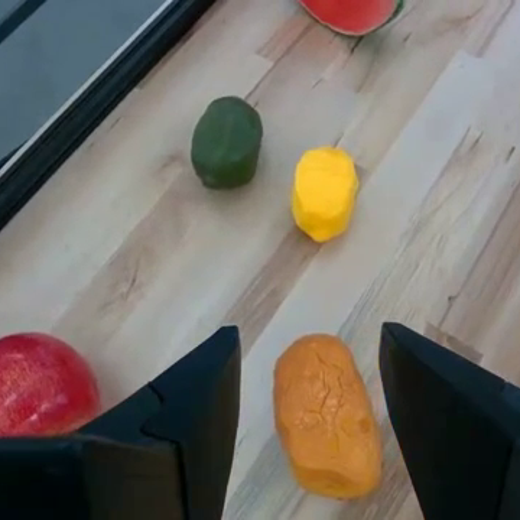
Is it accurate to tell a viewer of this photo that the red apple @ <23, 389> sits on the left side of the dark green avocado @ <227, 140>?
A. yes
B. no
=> A.
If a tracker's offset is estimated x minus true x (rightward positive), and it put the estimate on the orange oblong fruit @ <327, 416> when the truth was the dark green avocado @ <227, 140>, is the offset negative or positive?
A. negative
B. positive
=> B.
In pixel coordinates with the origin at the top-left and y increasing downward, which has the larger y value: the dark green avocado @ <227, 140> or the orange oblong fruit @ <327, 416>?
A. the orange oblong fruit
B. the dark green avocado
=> A.
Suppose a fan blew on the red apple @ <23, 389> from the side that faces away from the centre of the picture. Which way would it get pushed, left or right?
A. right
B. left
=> A.
